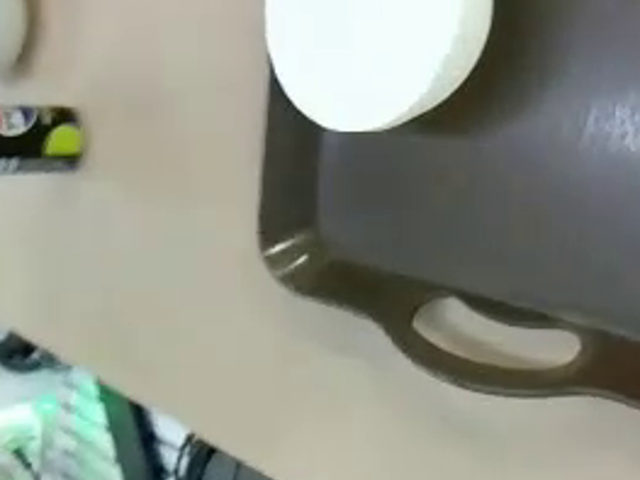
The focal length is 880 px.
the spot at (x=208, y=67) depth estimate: 0.528 m
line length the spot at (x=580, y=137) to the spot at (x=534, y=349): 0.092 m
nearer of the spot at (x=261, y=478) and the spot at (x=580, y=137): the spot at (x=580, y=137)
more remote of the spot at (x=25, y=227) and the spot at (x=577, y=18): the spot at (x=25, y=227)
